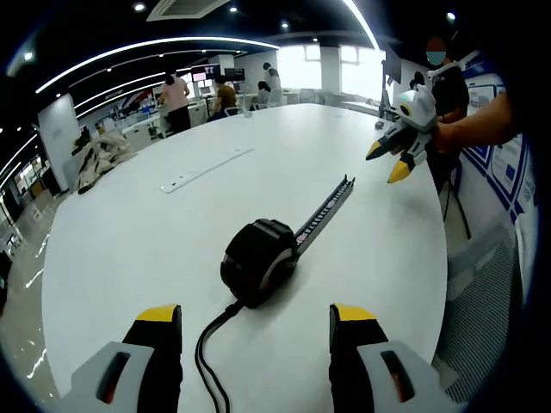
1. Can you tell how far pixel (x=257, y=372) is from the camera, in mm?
135 millimetres.
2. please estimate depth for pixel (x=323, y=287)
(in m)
0.205 metres.
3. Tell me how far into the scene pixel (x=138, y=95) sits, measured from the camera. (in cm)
388.0 centimetres.
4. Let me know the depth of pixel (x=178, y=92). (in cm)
207.2 centimetres.
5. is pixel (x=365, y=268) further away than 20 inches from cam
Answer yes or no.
No.
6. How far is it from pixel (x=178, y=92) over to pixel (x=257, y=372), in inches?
122.6 inches.
